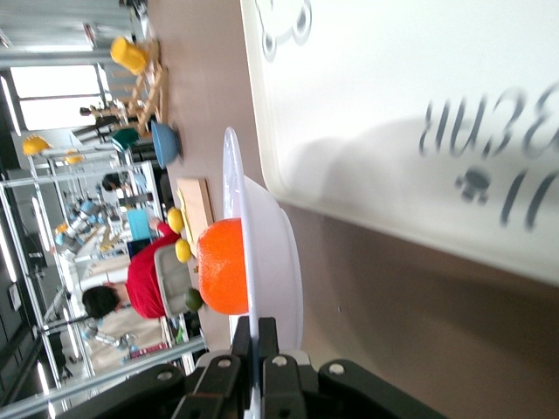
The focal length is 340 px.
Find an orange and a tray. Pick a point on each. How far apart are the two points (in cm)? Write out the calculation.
Orange: at (223, 267), depth ≈ 20.2 cm
Tray: at (419, 114), depth ≈ 20.9 cm
Offset across the image ≈ 15.3 cm
Depth offset = 20.9 − 20.2 = 0.7 cm
Straight-line distance = √(offset across the image² + depth offset²) = √(15.3² + 0.7²) = 15.3 cm
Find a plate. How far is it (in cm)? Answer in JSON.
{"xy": [272, 262], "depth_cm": 17.5}
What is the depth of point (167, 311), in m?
1.922
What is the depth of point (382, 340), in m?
0.296
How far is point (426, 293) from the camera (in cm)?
23.9
